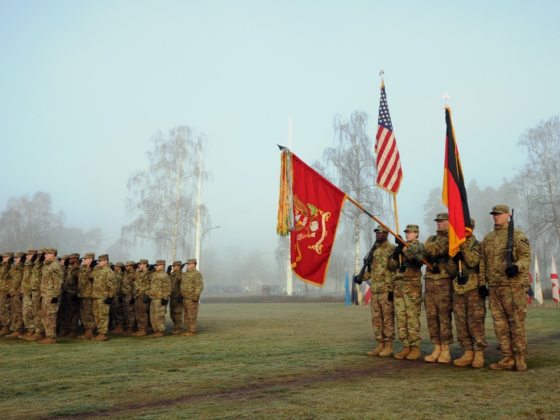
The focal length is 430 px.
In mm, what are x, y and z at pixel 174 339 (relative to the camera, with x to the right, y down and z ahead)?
(-2434, 2991, 9934)

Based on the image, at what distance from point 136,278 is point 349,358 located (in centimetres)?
654

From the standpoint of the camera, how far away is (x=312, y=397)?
4559mm

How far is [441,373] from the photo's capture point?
5651 millimetres

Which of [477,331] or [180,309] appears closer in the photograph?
[477,331]

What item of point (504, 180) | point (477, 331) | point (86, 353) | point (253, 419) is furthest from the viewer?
point (504, 180)

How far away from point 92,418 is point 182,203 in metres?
30.2

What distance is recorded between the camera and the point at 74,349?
8377mm

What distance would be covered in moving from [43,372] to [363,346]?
5487 millimetres

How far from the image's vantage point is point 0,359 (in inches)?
288

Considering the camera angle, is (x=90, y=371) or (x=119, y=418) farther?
(x=90, y=371)

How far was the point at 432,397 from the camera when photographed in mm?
4416

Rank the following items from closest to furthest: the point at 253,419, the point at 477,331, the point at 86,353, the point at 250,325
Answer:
the point at 253,419 → the point at 477,331 → the point at 86,353 → the point at 250,325

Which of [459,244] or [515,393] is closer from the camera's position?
[515,393]

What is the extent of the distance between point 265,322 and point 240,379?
8.68 metres

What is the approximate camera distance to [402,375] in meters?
5.59

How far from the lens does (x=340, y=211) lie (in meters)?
7.02

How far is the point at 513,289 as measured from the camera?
18.7 ft

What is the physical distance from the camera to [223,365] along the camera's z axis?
6.67 meters

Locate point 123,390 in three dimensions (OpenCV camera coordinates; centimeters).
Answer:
(-187, 216, 513)

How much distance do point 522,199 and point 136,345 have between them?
192 feet

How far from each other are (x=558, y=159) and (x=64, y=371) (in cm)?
3521

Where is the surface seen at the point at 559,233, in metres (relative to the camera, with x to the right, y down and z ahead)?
(19.31, 1.61, 29.78)
